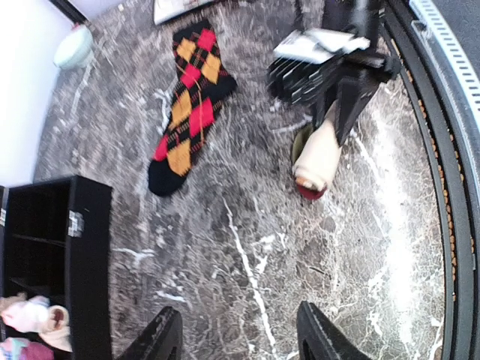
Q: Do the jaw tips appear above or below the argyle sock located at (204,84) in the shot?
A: The jaw tips appear below the argyle sock located at (204,84) in the shot.
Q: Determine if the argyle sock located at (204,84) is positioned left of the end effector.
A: yes
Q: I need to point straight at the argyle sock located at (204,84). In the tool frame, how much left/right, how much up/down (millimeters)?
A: Move 46 millimeters to the left and 72 millimeters up.
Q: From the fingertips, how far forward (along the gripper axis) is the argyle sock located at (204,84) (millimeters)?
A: 305 millimeters along the approach axis.
